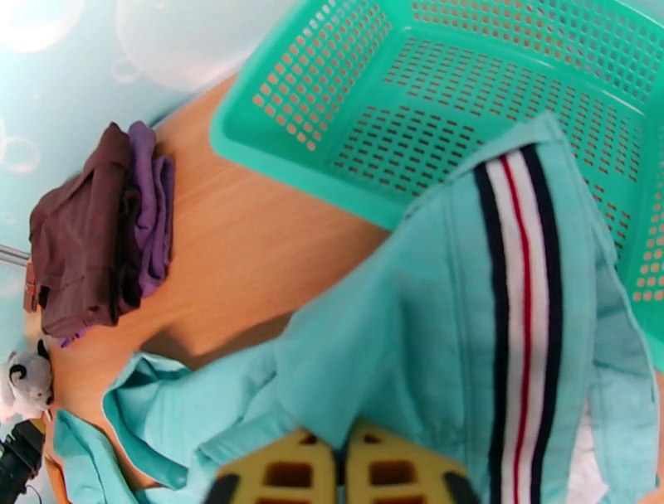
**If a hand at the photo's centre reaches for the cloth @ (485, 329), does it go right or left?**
right

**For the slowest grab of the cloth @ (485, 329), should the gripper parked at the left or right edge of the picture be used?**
left

